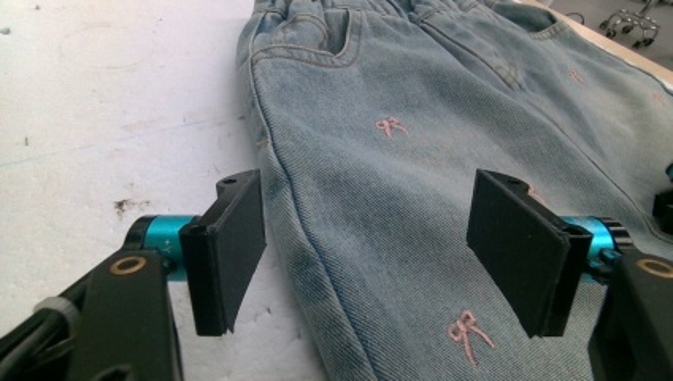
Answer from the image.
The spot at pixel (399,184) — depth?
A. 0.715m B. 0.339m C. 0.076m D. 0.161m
D
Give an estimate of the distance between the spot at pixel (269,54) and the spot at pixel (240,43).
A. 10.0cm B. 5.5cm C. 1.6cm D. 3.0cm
D
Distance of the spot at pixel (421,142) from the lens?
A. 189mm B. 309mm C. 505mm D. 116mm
A
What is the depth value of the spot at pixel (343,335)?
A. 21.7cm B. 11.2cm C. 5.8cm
B
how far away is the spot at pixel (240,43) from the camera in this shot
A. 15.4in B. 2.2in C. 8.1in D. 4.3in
C
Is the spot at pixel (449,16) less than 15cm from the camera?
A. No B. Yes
A
